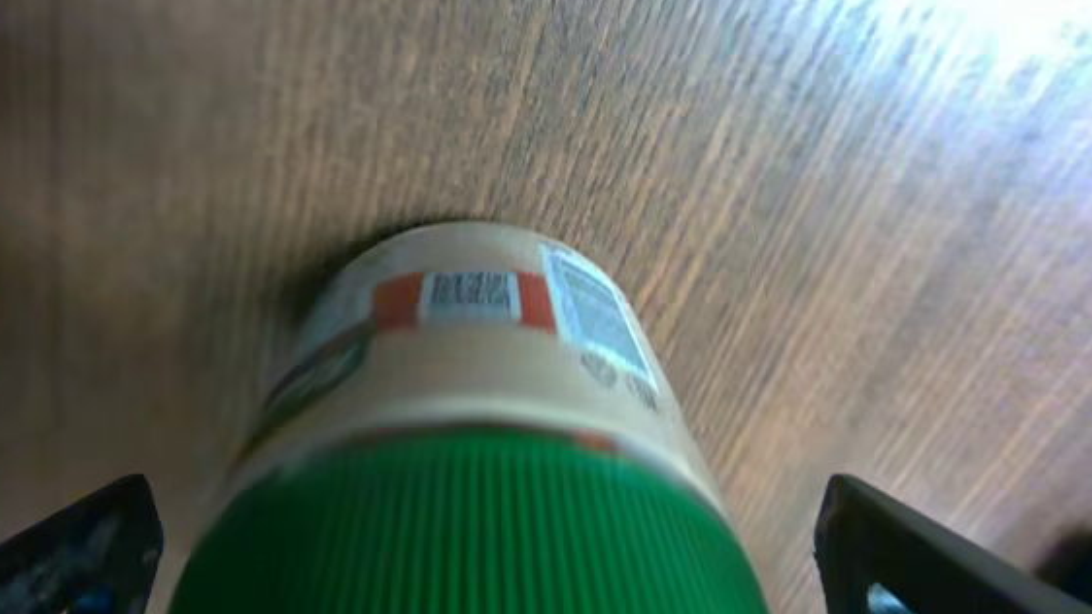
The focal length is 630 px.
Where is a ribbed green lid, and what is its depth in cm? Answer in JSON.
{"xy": [482, 529], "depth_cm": 5.0}
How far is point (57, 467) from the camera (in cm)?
13.7
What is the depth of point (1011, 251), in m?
0.121
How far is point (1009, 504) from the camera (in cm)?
15.0
